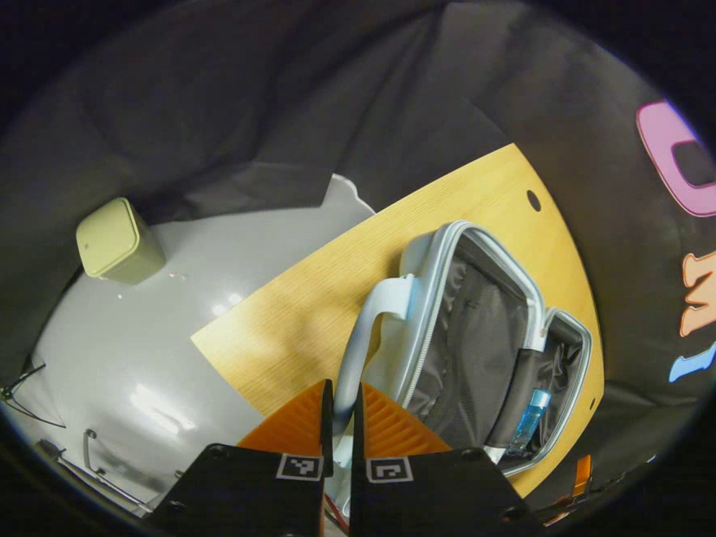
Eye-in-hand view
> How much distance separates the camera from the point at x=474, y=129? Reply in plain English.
The depth at the point at x=474, y=129 is 56.6 cm.
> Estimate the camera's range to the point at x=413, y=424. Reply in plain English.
The distance from the camera to the point at x=413, y=424 is 9.2 cm.
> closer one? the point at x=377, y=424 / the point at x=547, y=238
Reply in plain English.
Between the point at x=377, y=424 and the point at x=547, y=238, the one more in the foreground is the point at x=377, y=424.
